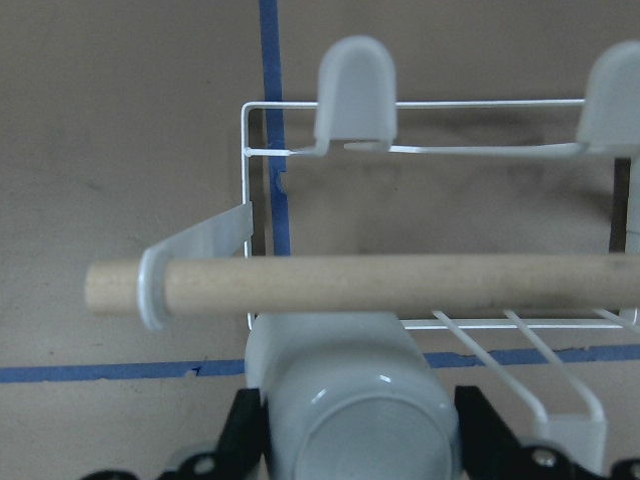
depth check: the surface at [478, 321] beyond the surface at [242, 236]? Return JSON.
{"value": true}

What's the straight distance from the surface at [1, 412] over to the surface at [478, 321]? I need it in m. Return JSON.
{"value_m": 0.304}

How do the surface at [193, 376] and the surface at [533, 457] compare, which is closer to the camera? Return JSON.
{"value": "surface at [533, 457]"}

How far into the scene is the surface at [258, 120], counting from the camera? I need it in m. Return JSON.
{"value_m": 0.269}

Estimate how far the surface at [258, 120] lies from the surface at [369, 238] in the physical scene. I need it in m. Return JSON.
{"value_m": 0.095}

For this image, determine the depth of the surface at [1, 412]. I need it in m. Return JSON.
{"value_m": 0.295}

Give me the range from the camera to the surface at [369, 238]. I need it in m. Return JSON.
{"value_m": 0.279}

